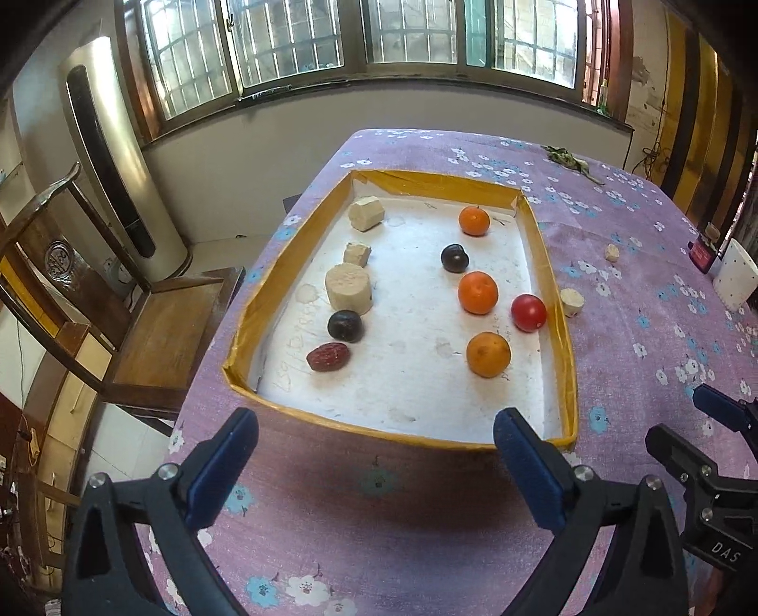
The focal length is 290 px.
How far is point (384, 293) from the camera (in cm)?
25.7
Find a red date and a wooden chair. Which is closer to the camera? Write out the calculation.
Red date: pixel (328, 357), depth ≈ 20.2 cm
Wooden chair: pixel (157, 332), depth ≈ 62.4 cm
Comparison: 20.2 < 62.4
Closer to the camera: red date
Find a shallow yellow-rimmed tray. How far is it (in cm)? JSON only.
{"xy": [566, 360], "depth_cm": 16.6}
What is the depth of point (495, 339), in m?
0.19
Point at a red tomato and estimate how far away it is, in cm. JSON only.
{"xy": [528, 312], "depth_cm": 20.9}
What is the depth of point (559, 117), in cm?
86.8
